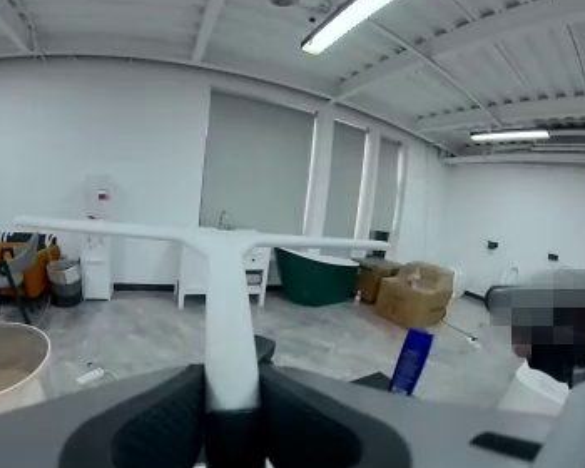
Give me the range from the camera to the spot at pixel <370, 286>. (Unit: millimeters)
3347 millimeters.

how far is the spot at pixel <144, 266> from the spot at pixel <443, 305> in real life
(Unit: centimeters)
362.7 centimeters.

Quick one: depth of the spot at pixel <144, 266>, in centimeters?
248.2 centimeters.

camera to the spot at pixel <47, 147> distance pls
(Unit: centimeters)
176.7 centimeters.

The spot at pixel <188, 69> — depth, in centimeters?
243.0 centimeters.

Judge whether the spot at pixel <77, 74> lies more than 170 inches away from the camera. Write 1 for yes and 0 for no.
0

